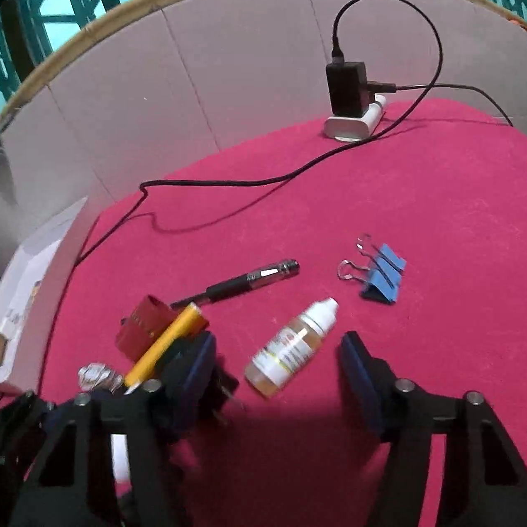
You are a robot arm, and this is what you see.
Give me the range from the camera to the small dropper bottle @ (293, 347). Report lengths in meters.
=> 0.121
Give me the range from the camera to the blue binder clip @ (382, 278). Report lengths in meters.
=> 0.138
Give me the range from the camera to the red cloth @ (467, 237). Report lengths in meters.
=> 0.150
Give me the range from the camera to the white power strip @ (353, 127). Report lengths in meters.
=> 0.257
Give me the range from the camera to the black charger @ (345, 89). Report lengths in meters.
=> 0.227
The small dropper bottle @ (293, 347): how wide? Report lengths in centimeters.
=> 2.2
